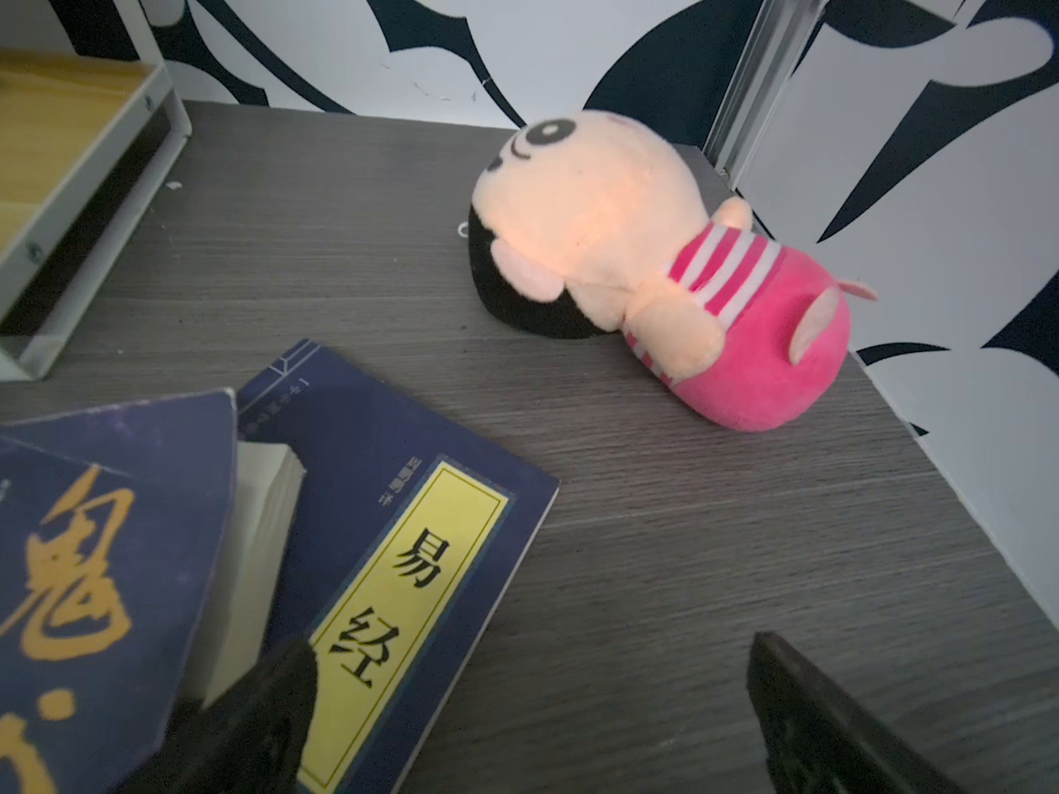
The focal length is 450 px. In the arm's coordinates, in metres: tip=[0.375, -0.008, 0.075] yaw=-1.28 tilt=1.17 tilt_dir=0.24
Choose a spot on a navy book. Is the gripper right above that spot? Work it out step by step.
Navy book: pixel (396, 550)
Spot straight below the gripper: (508, 703)
Error right in the picture ~ -0.039 m
Error up in the picture ~ 0.039 m
Picture right, in the arm's axes = (cos(yaw), sin(yaw)) = (cos(-1.28), sin(-1.28)) = (0.287, -0.958)
Picture up, in the arm's axes = (-sin(yaw), cos(yaw)) = (0.958, 0.287)
Move = error right * picture right + error up * picture up = -0.039 * (0.287, -0.958) + 0.039 * (0.958, 0.287) = (0.026, 0.049) m
Target = tip + move = (0.375, -0.008) + (0.026, 0.049) = (0.401, 0.041) m
Length of the move = sqrt(0.026**2 + 0.049**2) = 0.055 m
Lined up (within 0.02 m)? 0.055 >= 0.02, so no
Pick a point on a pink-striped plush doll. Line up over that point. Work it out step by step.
Pink-striped plush doll: pixel (650, 275)
Spot straight below the gripper: (508, 703)
Error right in the picture ~ 0.053 m
Error up in the picture ~ 0.136 m
Picture right, in the arm's axes = (cos(yaw), sin(yaw)) = (cos(-1.28), sin(-1.28)) = (0.287, -0.958)
Picture up, in the arm's axes = (-sin(yaw), cos(yaw)) = (0.958, 0.287)
Move = error right * picture right + error up * picture up = 0.053 * (0.287, -0.958) + 0.136 * (0.958, 0.287) = (0.145, -0.012) m
Target = tip + move = (0.375, -0.008) + (0.145, -0.012) = (0.520, -0.020) m
Length of the move = sqrt(0.145**2 + (-0.012)**2) = 0.145 m
Lined up already (within 0.02 m)? 0.145 >= 0.02, so no
